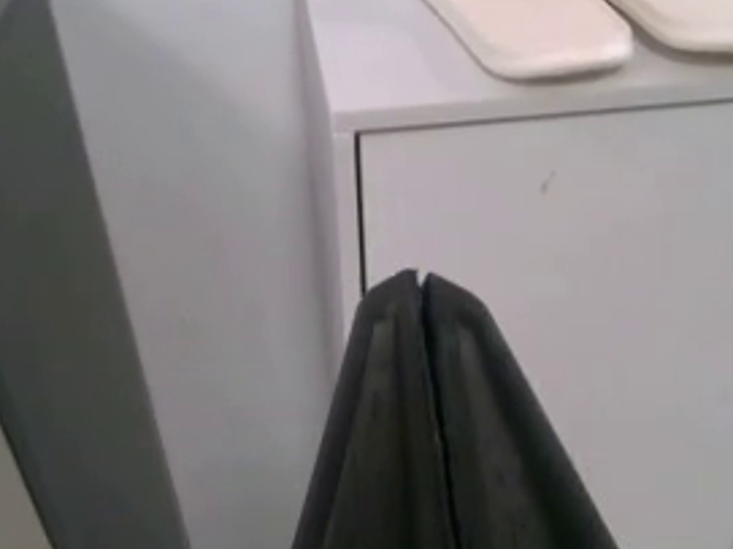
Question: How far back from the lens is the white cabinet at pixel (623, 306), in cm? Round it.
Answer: The estimated depth of the white cabinet at pixel (623, 306) from the camera is 39 cm.

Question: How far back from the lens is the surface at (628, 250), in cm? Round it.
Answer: The estimated depth of the surface at (628, 250) from the camera is 37 cm.

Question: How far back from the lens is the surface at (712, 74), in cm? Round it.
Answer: The estimated depth of the surface at (712, 74) from the camera is 33 cm.

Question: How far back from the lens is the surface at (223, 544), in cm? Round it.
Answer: The estimated depth of the surface at (223, 544) from the camera is 80 cm.

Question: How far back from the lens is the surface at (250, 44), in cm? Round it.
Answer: The estimated depth of the surface at (250, 44) from the camera is 54 cm.

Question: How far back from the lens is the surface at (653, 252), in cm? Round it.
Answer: The estimated depth of the surface at (653, 252) from the camera is 37 cm.

